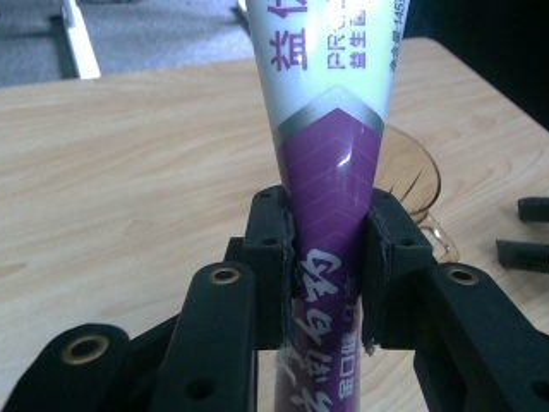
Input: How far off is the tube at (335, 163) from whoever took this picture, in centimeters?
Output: 8.3 cm
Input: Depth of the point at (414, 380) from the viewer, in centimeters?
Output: 24.3 cm
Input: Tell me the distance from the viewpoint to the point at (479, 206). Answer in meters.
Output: 0.357 m
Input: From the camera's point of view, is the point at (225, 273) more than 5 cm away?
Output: yes
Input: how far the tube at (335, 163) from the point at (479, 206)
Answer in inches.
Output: 13.0 in
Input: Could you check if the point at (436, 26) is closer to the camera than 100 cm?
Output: no
